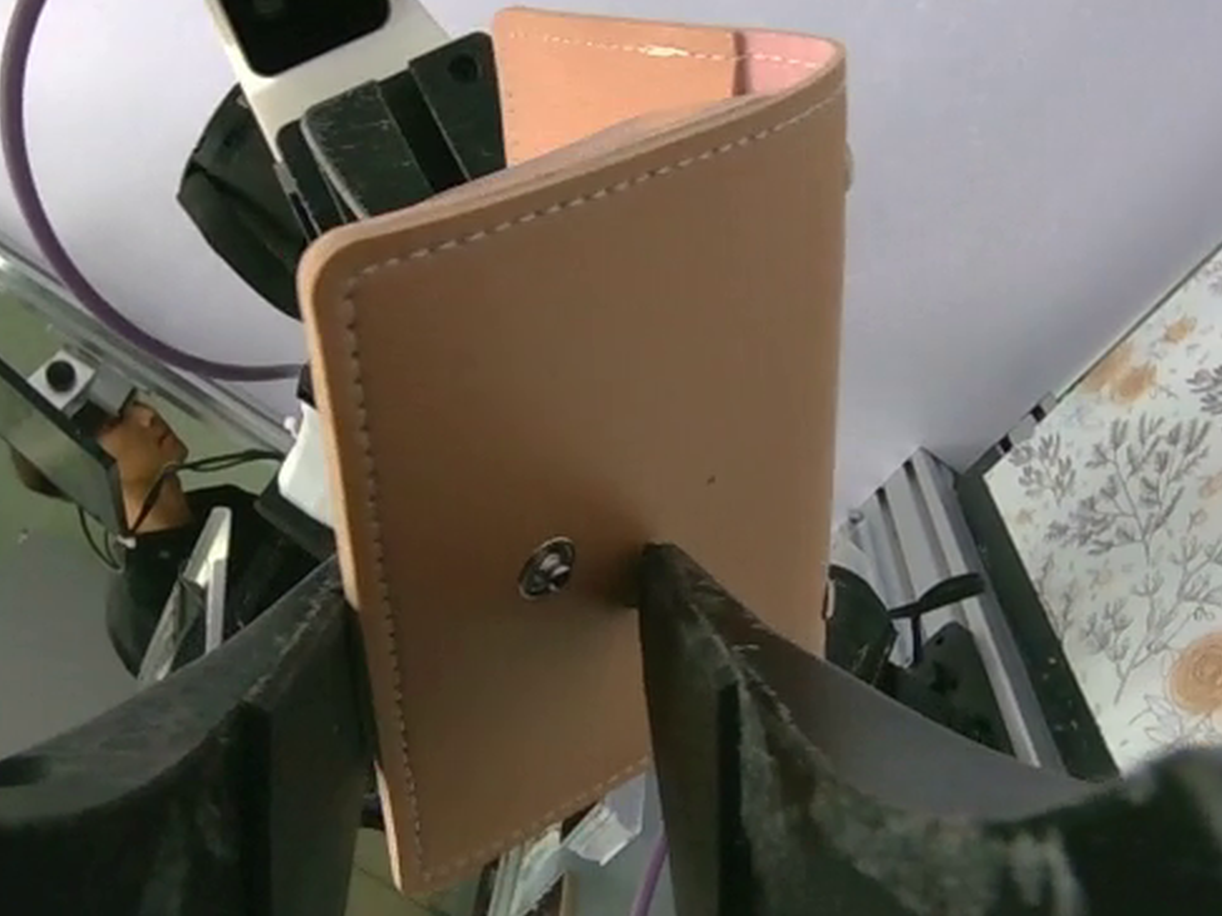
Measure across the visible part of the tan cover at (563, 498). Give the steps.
Real size ≈ 13.1 cm
Endpoints: (553, 821), (580, 19)
Size in the image = √((580 - 553)² + (821 - 19)²) = 802 px
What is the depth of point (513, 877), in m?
1.01
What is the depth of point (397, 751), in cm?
12.9
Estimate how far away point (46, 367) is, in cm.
85.2
